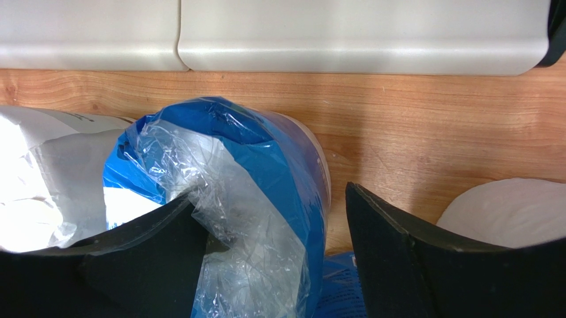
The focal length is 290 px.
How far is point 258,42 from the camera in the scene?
0.629 feet

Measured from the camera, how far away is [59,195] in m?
0.133

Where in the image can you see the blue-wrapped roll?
(265,153)

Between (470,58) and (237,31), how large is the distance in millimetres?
149

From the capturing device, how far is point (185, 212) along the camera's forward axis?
0.362 feet

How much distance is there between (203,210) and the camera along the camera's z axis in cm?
11.6

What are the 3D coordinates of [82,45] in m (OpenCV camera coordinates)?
(-0.151, -0.087, 0.217)

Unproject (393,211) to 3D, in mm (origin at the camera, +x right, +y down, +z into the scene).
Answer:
(41, 19, 102)

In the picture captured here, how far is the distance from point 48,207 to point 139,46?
0.130m

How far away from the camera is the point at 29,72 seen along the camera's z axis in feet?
0.857

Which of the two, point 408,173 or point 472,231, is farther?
point 408,173

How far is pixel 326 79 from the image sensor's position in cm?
21.2

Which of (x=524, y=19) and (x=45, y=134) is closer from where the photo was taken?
(x=45, y=134)

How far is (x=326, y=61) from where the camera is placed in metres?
0.193

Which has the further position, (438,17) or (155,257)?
(438,17)

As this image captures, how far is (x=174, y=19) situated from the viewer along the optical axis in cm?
20.1

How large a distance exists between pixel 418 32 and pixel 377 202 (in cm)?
12.1

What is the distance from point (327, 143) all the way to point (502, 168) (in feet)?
0.398
